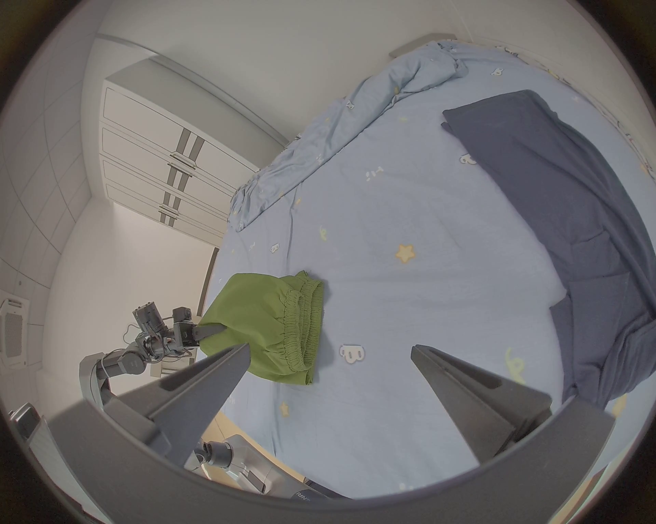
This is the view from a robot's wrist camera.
is the surface at 212,132 closer than 1.8 metres to the camera
True or false? true
What's the camera-distance offset of the surface at 350,144 beyond the surface at 470,245? about 0.326 metres
Between the surface at 328,280 and the surface at 364,281, which is further from where the shot was taken? the surface at 328,280
depth from camera for the surface at 173,223 about 1.736 metres
